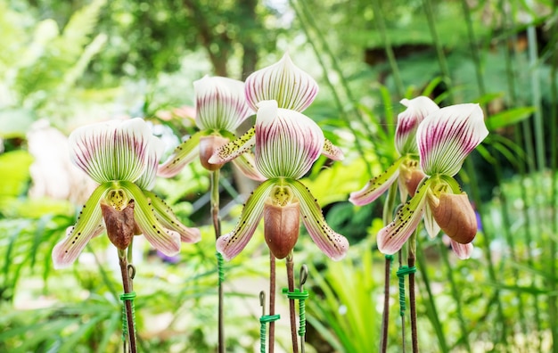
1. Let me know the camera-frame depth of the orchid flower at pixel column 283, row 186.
roughly 49.3cm
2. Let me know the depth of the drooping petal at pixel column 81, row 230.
roughly 49.1cm
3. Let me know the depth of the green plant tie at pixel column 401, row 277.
roughly 55.0cm
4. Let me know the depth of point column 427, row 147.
roughly 48.3cm
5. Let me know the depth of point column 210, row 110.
roughly 56.0cm
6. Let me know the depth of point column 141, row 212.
roughly 49.9cm
